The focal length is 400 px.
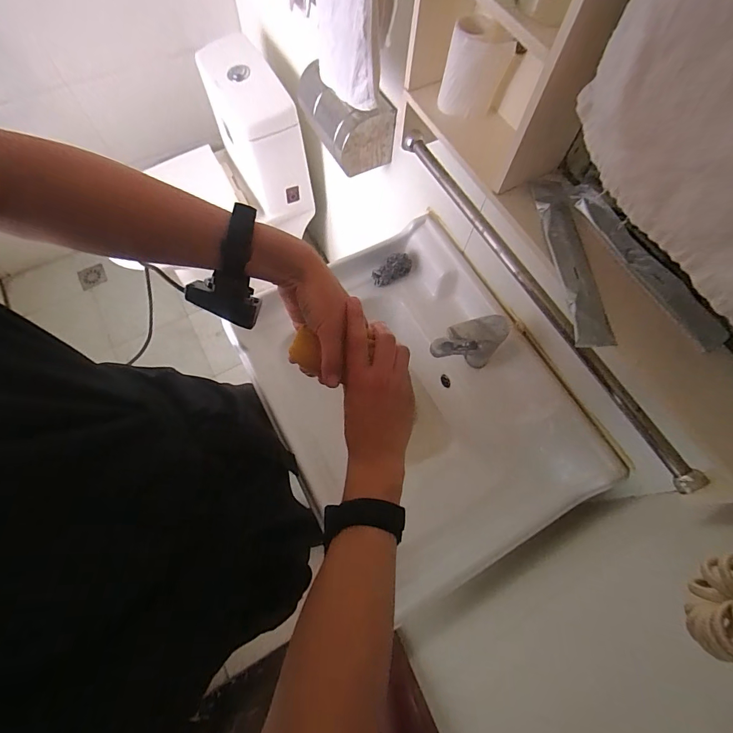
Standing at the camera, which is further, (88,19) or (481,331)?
(88,19)

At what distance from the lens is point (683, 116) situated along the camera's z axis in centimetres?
26.4

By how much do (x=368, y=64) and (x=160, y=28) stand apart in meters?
1.135

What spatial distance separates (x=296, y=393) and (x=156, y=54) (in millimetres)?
1311

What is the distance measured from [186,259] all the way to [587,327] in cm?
40.6

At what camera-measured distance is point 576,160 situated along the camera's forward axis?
47.6cm

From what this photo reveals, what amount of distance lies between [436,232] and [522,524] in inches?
21.80

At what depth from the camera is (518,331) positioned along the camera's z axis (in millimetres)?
714

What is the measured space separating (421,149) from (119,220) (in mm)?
448

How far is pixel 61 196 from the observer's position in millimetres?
308

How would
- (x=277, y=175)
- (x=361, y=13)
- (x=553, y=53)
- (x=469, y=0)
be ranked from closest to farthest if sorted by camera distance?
(x=553, y=53) < (x=469, y=0) < (x=361, y=13) < (x=277, y=175)

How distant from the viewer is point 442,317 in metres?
0.789

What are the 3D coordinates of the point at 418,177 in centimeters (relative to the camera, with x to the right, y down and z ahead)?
(15.4, -55.2, 116.3)

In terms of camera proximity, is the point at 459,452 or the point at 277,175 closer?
the point at 459,452

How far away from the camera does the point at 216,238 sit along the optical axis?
36.7 cm

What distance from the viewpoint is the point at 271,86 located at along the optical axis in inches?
40.62

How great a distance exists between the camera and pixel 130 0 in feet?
3.927

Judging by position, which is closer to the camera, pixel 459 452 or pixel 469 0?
pixel 469 0

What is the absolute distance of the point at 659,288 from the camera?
1.375 feet

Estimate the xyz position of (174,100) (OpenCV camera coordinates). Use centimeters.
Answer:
(-66.6, -92.2, 137.5)

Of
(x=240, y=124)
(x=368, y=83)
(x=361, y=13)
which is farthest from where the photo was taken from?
(x=240, y=124)

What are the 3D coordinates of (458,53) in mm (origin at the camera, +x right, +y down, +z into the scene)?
(107, -364, 462)

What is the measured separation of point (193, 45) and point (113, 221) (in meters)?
1.361
